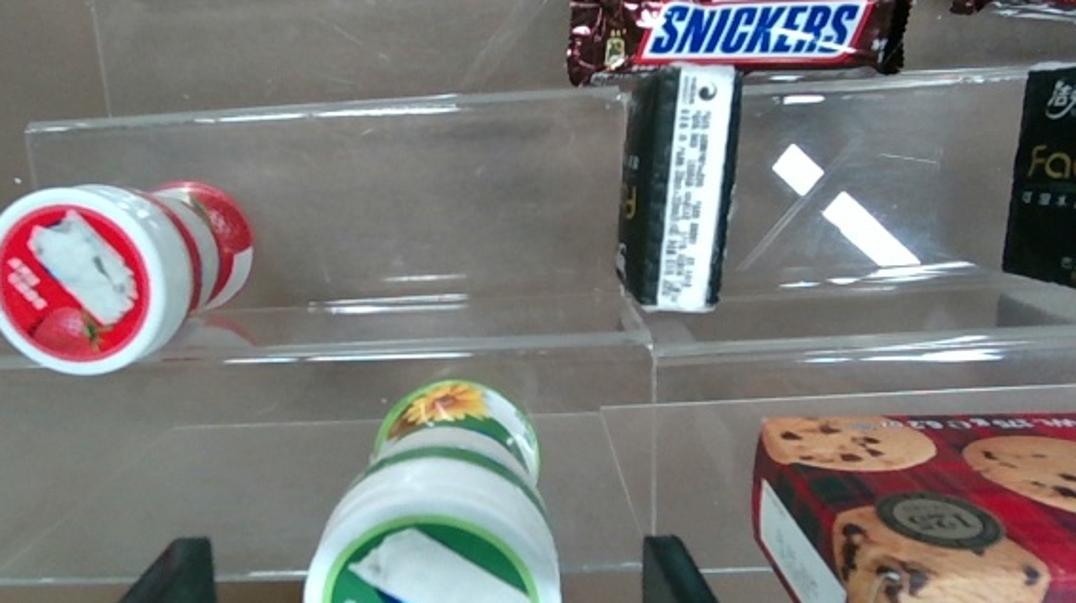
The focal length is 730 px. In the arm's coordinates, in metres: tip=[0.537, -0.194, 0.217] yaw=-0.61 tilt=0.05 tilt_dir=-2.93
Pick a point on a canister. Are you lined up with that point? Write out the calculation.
Canister: at (435, 579)
Spot straight below the gripper: (431, 544)
Offset right in the picture ~ 0.001 m
Offset up in the picture ~ -0.004 m
Picture right, in the arm's axes = (cos(yaw), sin(yaw)) = (cos(-0.61), sin(-0.61)) = (0.820, -0.573)
Picture up, in the arm's axes = (-sin(yaw), cos(yaw)) = (0.573, 0.820)
Move = offset right * picture right + offset up * picture up = 0.001 * (0.820, -0.573) + (-0.004) * (0.573, 0.820) = (-0.001, -0.004) m
New position = tip + move = (0.537, -0.194) + (-0.001, -0.004) = (0.536, -0.198) m
Length of the move = sqrt((-0.001)**2 + (-0.004)**2) = 0.004 m
Lined up (within 0.02 m)? 0.004 < 0.02, so yes
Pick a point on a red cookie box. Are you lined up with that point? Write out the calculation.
Red cookie box: at (925, 548)
Spot straight below the gripper: (431, 544)
Offset right in the picture ~ 0.106 m
Offset up in the picture ~ -0.003 m
Picture right, in the arm's axes = (cos(yaw), sin(yaw)) = (cos(-0.61), sin(-0.61)) = (0.820, -0.573)
Picture up, in the arm's axes = (-sin(yaw), cos(yaw)) = (0.573, 0.820)
Move = offset right * picture right + offset up * picture up = 0.106 * (0.820, -0.573) + (-0.003) * (0.573, 0.820) = (0.085, -0.063) m
New position = tip + move = (0.537, -0.194) + (0.085, -0.063) = (0.622, -0.257) m
Length of the move = sqrt(0.085**2 + (-0.063)**2) = 0.106 m
Lined up (within 0.02 m)? 0.106 >= 0.02, so no
